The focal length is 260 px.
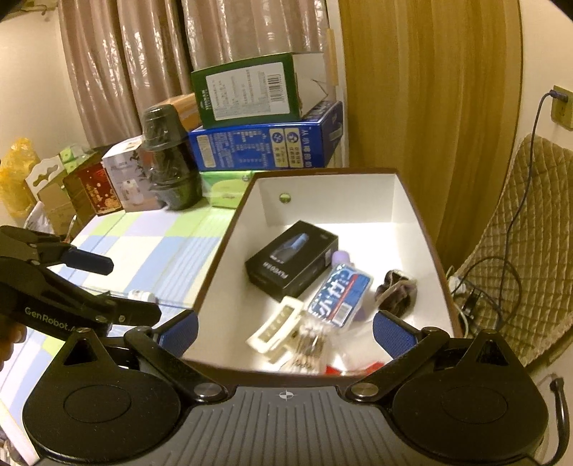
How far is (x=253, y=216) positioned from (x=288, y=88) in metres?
0.226

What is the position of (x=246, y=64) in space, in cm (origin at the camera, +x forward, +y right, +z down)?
(37.6, -6.6, -31.3)

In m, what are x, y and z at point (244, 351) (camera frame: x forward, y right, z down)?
(0.329, -0.054, 0.133)

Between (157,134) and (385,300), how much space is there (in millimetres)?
530

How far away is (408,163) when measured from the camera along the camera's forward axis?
0.639 meters

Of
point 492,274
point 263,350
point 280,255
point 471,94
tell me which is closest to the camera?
point 263,350

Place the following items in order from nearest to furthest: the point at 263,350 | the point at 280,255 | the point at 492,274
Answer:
the point at 263,350
the point at 280,255
the point at 492,274

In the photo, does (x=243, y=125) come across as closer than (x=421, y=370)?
No

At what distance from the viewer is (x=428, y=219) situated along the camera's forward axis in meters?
0.743

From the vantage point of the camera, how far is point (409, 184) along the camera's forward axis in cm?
68.0

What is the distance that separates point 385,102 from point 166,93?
4.437 feet

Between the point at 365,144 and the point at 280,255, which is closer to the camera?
the point at 280,255

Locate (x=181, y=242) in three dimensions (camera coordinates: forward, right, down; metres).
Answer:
(0.534, -0.217, -0.014)

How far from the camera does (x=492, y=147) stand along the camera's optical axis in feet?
1.800

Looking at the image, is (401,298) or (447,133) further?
(447,133)

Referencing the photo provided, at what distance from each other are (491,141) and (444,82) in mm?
221

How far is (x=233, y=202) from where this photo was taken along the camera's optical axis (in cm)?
58.1

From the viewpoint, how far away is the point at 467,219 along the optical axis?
2.341 ft

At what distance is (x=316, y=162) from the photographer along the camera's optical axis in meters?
0.460

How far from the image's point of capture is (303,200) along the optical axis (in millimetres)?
478

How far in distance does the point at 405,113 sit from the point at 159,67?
1432mm

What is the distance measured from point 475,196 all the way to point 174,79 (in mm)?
1621

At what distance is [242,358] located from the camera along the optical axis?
321 mm
